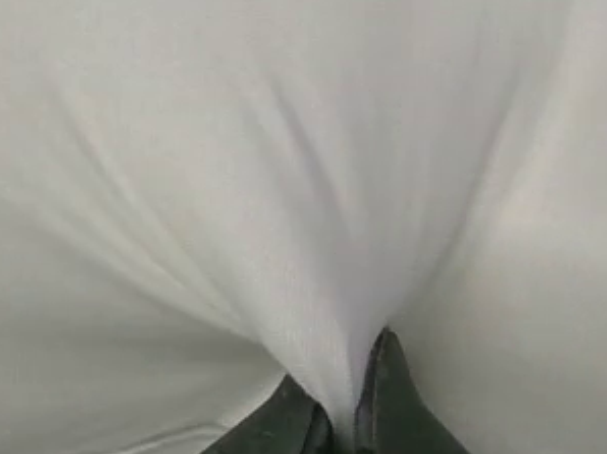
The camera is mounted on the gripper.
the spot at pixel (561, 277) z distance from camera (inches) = 7.1
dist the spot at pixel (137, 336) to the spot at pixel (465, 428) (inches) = 2.9
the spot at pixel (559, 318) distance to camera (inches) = 7.1
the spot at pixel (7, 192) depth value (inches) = 7.2
